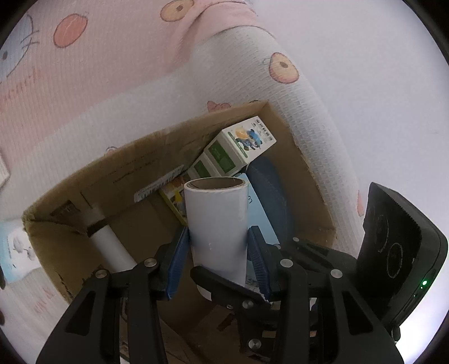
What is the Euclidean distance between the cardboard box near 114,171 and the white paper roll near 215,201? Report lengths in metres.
0.081 m or so.

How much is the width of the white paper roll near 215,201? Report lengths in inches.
Probably around 1.5 in.

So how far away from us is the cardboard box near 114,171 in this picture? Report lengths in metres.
Looks like 0.112 m.

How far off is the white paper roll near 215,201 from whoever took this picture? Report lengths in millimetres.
Looks like 98 mm.

